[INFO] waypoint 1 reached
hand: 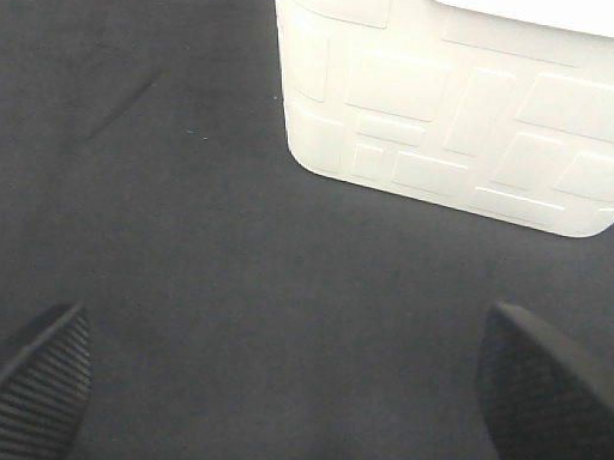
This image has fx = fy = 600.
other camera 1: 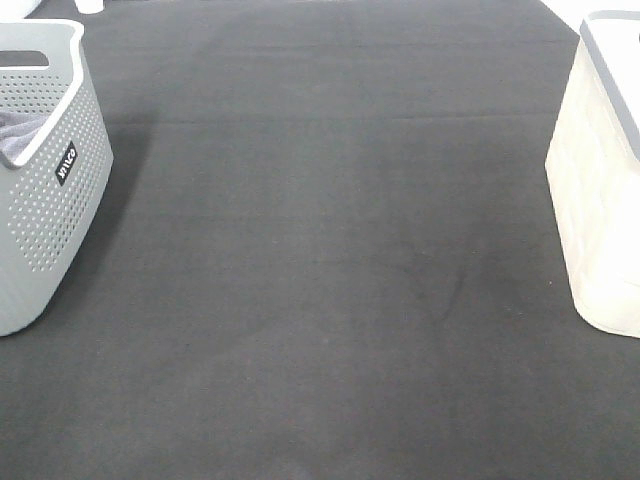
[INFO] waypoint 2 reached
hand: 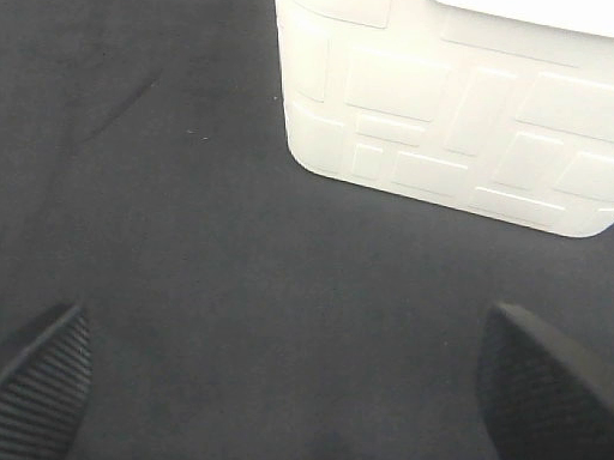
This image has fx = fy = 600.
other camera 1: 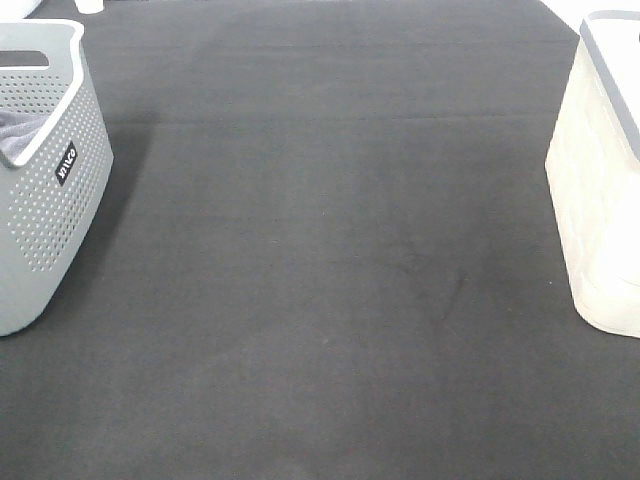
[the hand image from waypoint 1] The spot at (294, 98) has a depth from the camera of 332 mm.
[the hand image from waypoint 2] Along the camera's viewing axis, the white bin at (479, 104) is 289 mm out.
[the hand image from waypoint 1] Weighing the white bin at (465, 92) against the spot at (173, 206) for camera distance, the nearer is the white bin at (465, 92).
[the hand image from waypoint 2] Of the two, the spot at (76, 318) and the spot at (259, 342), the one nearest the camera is the spot at (76, 318).
